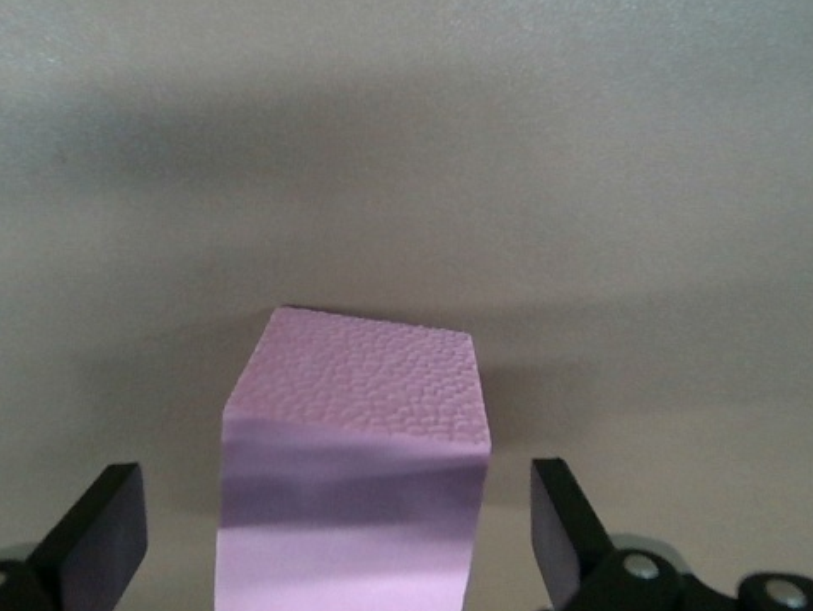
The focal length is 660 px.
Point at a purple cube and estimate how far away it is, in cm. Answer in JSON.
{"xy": [354, 465], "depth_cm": 13.7}
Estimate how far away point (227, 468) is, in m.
0.140
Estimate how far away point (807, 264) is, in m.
0.184
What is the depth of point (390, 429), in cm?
13.9
